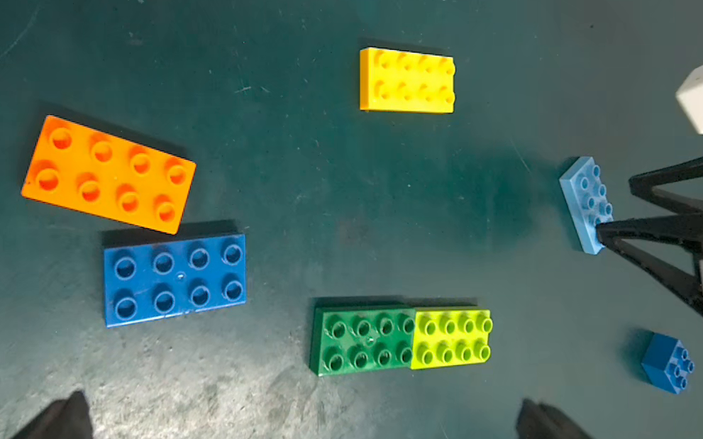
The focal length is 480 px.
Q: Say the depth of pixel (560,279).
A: 37.8 centimetres
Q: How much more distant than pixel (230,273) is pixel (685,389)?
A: 27.7 centimetres
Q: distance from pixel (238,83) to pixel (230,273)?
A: 8.7 centimetres
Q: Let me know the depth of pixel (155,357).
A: 21.8 centimetres
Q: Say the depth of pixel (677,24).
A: 45.5 centimetres
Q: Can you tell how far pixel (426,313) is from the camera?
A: 29.4 centimetres
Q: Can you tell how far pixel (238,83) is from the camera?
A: 22.5 centimetres
